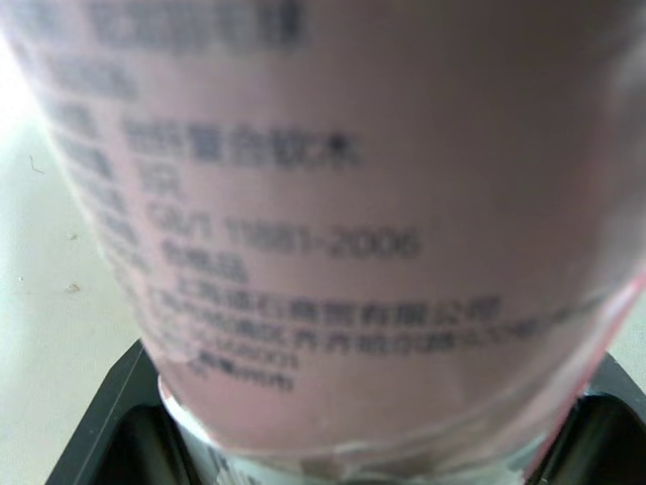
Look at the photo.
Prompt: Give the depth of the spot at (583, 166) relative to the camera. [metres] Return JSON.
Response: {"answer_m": 0.065}

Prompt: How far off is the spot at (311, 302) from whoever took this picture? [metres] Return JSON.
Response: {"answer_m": 0.065}

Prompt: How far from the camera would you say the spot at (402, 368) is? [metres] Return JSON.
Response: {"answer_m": 0.065}

